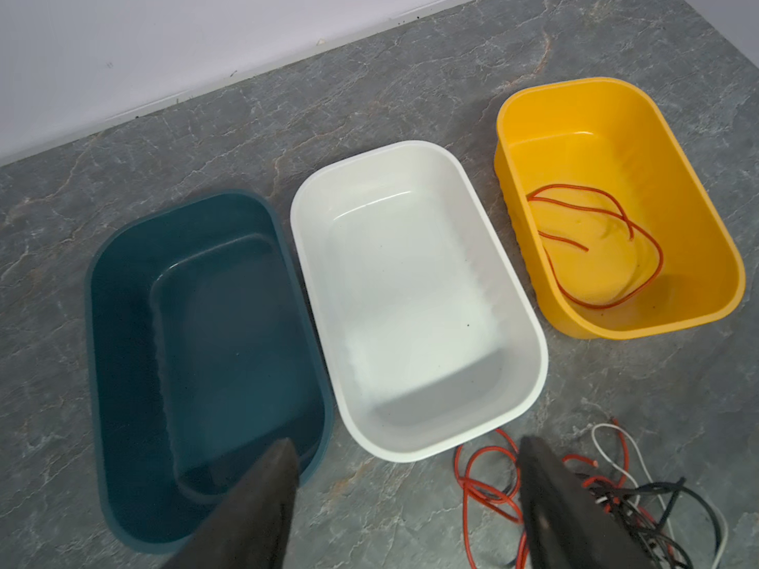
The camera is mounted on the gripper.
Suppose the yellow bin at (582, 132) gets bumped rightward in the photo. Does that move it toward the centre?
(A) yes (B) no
B

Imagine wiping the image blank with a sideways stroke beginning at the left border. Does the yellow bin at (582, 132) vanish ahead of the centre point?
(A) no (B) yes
A

